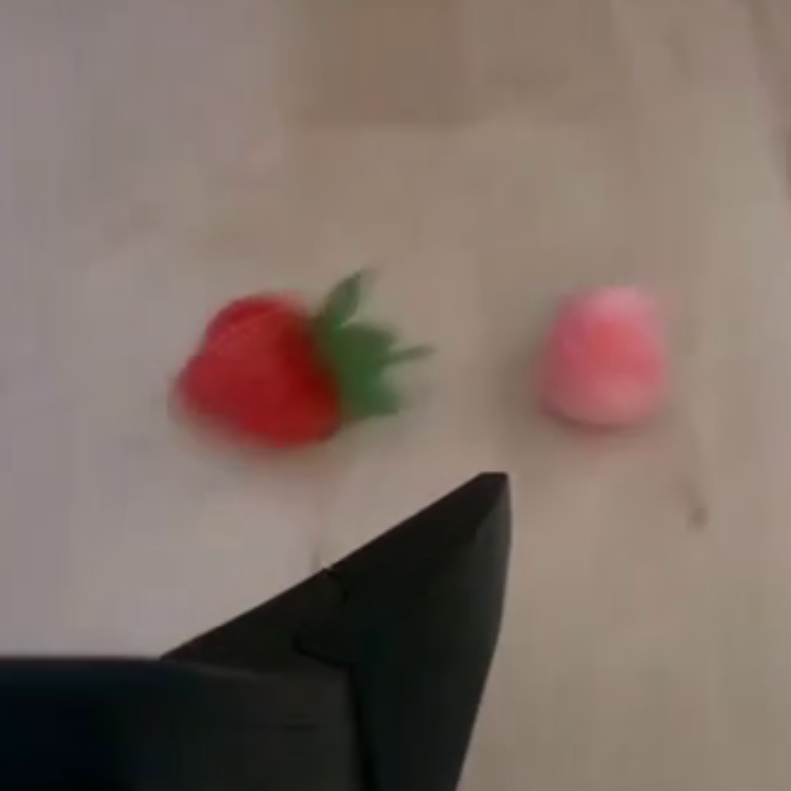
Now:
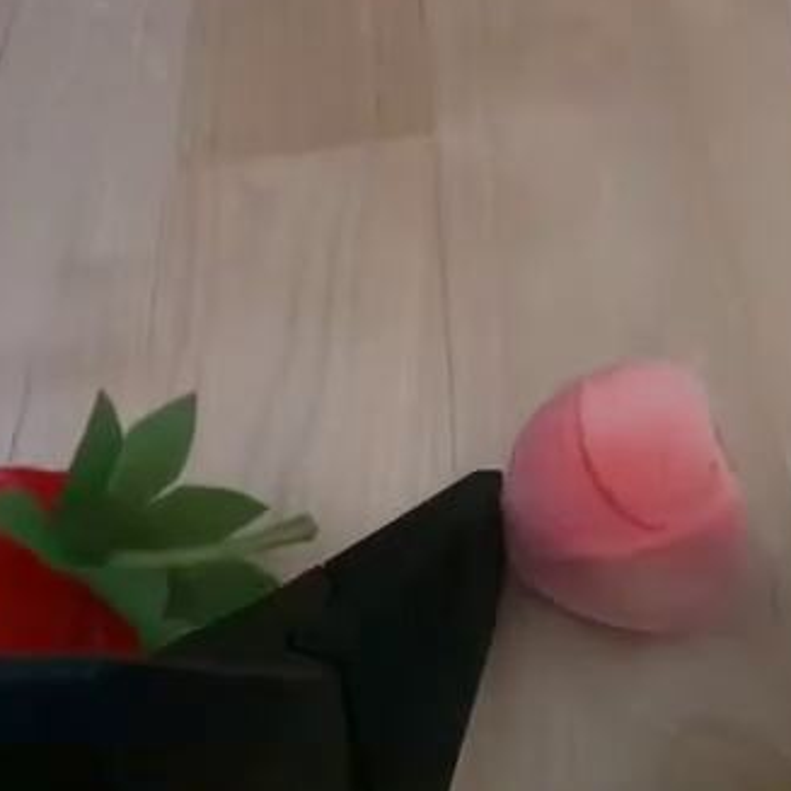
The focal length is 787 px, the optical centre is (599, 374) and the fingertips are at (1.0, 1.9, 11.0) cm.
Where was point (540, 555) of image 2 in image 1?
[551, 385]
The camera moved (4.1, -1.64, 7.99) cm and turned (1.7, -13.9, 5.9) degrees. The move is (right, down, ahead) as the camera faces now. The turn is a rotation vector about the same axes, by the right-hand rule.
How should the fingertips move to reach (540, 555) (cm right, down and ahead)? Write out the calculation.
Match in image 1: (551, 385)
Lens distortion: small
Without the rotation = (551, 385) rotated by (-1.7, 13.9, -5.9) degrees = (746, 404)
Disparity in x = 746 − 540 = 206 px
Pixels from centre = 746 − 599 = 147 px
Depth = (focal length × move right − pixels from centre × move ahead) ÷ disparity = (787 × 4.1 − 147 × 7.99) ÷ 206 = (3226.7 − 1174.53) ÷ 206 = 2052.17 ÷ 206 = 10.0 cm
Right of the camera = (x − centre x) × depth ÷ focal length = (540 − 599) × 10.0 ÷ 787 = -0.7 cm
Down from the camera = (y − centre y) × depth ÷ focal length = (555 − 374) × 10.0 ÷ 787 = 2.3 cm
From the fingertips = (right, down, depth) − fingertips = (-0.7, 2.3, 10.0) − (1.0, 1.9, 11.0) = (-1.7, 0.4, -1.0) cm
Would closing now pinch that exact spot? yes
